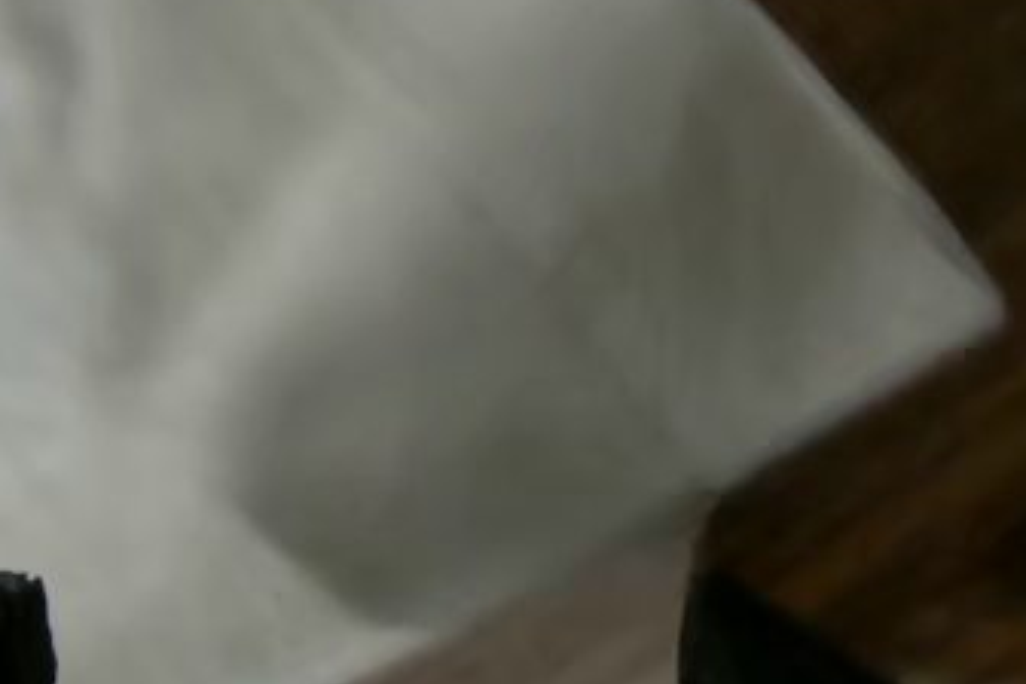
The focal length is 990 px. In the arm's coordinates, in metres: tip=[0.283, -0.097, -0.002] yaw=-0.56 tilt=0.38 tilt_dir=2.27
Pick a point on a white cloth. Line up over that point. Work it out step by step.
White cloth: pixel (374, 242)
Where the gripper would land: (409, 552)
Error right in the image ≈ -0.005 m
Error up in the image ≈ 0.034 m
Image right, in the arm's axes = (cos(yaw), sin(yaw)) = (cos(-0.56), sin(-0.56)) = (0.847, -0.531)
Image up, in the arm's axes = (-sin(yaw), cos(yaw)) = (0.531, 0.847)
Move = error right · image right + error up · image up = -0.005 · (0.847, -0.531) + 0.034 · (0.531, 0.847) = (0.014, 0.031) m
Target = tip + move = (0.283, -0.097) + (0.014, 0.031) = (0.297, -0.066) m
Length of the move = √(0.014² + 0.031²) = 0.034 m
Lined up to begin with (within 0.02 m)? 0.034 ≥ 0.02, so no
